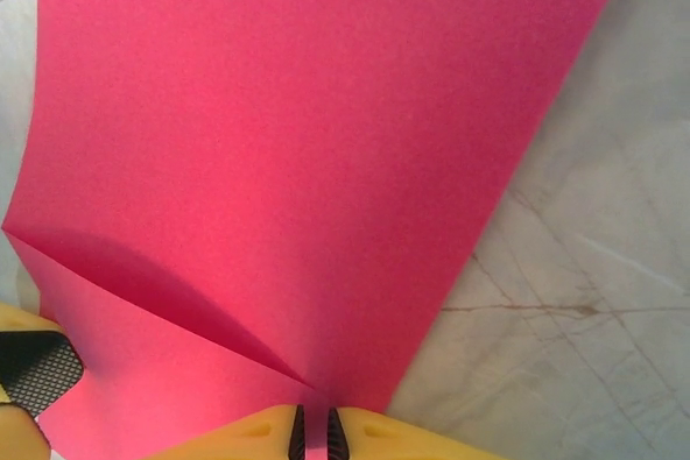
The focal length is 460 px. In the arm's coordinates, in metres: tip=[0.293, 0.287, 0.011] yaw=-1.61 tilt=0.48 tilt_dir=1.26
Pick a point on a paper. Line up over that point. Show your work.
Paper: pixel (294, 149)
Spot straight below the gripper: (320, 426)
Error right in the picture ~ -0.003 m
Error up in the picture ~ 0.056 m
Picture right, in the arm's axes = (cos(yaw), sin(yaw)) = (cos(-1.61), sin(-1.61)) = (-0.039, -0.999)
Picture up, in the arm's axes = (-sin(yaw), cos(yaw)) = (0.999, -0.039)
Move = error right * picture right + error up * picture up = -0.003 * (-0.039, -0.999) + 0.056 * (0.999, -0.039) = (0.056, 0.001) m
New position = tip + move = (0.293, 0.287) + (0.056, 0.001) = (0.349, 0.288) m
Length of the move = sqrt(0.056**2 + 0.001**2) = 0.056 m
Lined up before moving (within 0.02 m)? 0.056 >= 0.02, so no
